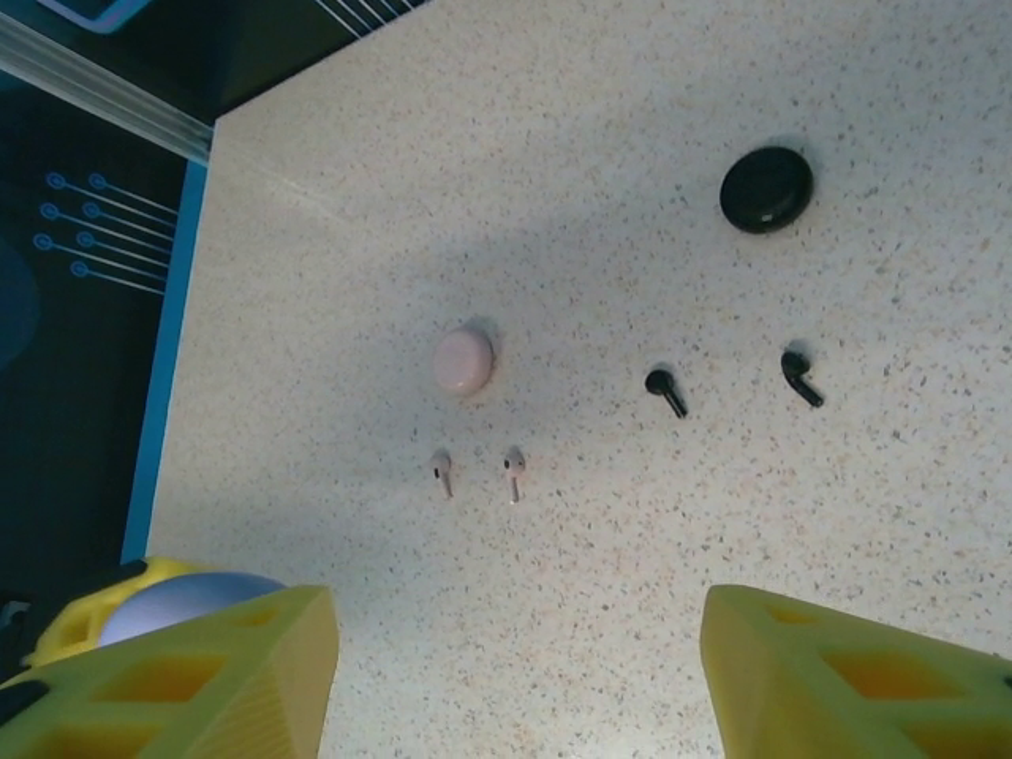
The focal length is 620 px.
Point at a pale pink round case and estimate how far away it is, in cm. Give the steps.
Location: (464, 361)
Opposite edges: (448, 393), (480, 329)
Apparent size = √((480 − 448)² + (393 − 329)²) = 72 px
Actual size ≈ 5.1 cm
Depth = focal length × actual size ÷ apparent size = 620 × 5.1 ÷ 72 = 43.9 cm
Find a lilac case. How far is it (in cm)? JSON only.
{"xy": [168, 601], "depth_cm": 15.6}
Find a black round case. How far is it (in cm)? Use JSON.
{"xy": [767, 188], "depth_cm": 33.6}
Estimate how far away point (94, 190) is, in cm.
72.6
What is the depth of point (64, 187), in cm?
70.0
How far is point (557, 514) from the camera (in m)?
0.40
